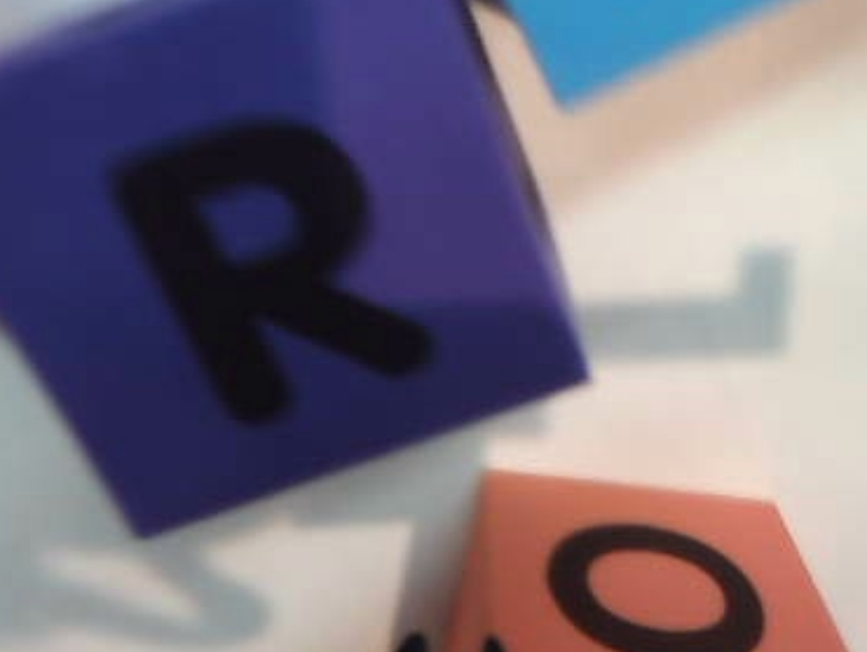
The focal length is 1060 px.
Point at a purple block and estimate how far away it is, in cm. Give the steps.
Pixel: (237, 202)
Endpoints: (11, 325), (509, 132)
Size in pixels = sqrt((509 - 11)**2 + (325 - 132)**2) = 534 px
True size ~ 4.9 cm
Distance from the camera = focal length * true size / size in pixels = 1060 * 4.9 / 534 = 9.7 cm
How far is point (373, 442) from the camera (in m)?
0.11
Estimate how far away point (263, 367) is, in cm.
10.3
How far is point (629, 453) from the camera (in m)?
0.17
